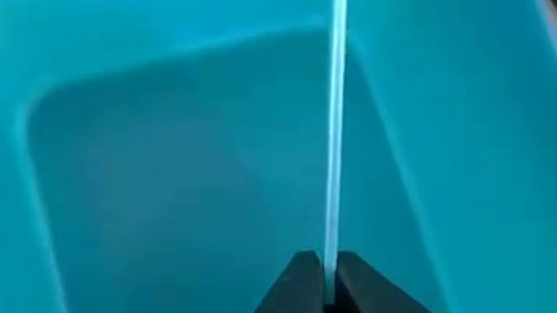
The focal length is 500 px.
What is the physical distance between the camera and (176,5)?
0.14m

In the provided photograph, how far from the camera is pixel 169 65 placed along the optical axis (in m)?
0.16

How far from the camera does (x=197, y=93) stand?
6.24 inches

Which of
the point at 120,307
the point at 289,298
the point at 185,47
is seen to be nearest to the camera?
the point at 289,298

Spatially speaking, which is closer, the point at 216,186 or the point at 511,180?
the point at 511,180

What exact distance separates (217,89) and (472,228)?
8.6 centimetres

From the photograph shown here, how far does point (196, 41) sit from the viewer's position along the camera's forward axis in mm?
159

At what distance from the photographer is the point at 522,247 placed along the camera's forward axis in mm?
122

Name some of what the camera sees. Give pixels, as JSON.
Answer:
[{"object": "slim light-blue utensil", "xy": [339, 79]}, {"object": "stretch", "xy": [332, 240]}]

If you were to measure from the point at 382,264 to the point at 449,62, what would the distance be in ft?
0.20

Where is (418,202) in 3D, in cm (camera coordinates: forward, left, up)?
(15.7, -4.3, -1.4)

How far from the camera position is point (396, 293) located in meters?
0.08

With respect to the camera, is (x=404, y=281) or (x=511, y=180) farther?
(x=404, y=281)

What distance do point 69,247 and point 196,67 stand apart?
0.07m

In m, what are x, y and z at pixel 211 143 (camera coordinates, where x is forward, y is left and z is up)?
(0.155, 0.020, 0.004)

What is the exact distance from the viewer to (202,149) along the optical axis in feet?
0.50

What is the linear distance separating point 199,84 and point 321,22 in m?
0.04

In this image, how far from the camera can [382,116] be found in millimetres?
164
